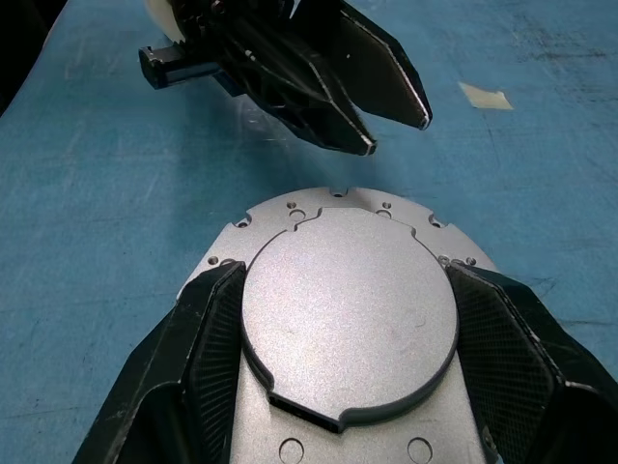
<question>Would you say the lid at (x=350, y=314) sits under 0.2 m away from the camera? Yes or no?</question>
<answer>Yes</answer>
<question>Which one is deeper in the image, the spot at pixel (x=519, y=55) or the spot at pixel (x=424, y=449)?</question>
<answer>The spot at pixel (x=519, y=55)</answer>
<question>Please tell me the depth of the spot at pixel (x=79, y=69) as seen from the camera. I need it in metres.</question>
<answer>Approx. 0.243 m</answer>
